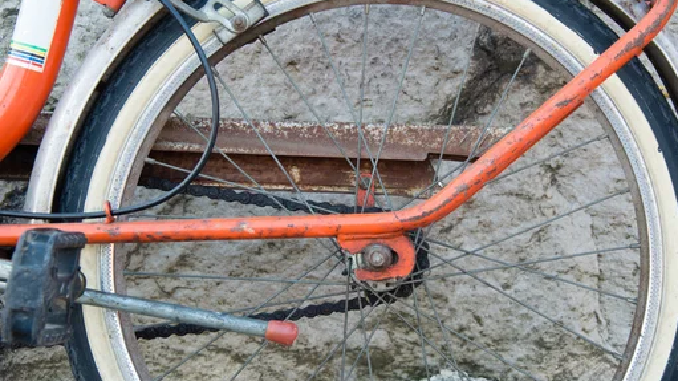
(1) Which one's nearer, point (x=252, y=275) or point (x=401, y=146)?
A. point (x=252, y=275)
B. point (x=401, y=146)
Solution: B. point (x=401, y=146)
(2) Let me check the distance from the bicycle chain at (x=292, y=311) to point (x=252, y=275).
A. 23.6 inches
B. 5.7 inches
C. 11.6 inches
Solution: B. 5.7 inches
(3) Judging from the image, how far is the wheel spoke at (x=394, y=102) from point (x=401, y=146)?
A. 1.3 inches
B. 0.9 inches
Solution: A. 1.3 inches
